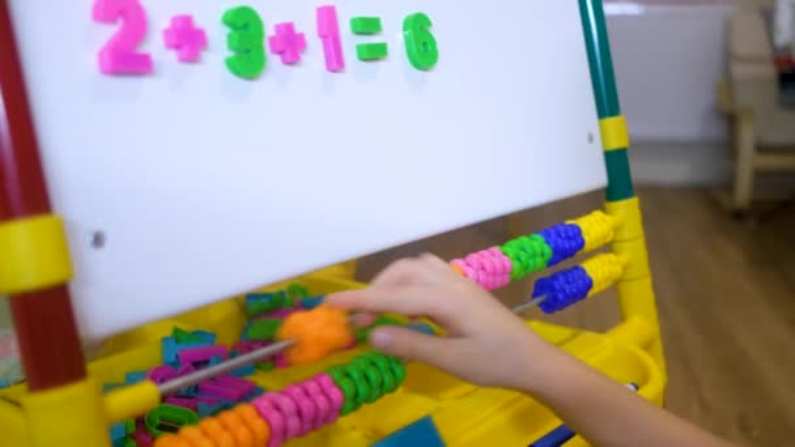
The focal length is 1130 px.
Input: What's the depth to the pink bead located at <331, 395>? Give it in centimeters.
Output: About 64.0 cm
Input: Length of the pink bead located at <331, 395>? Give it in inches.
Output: About 1.1 in
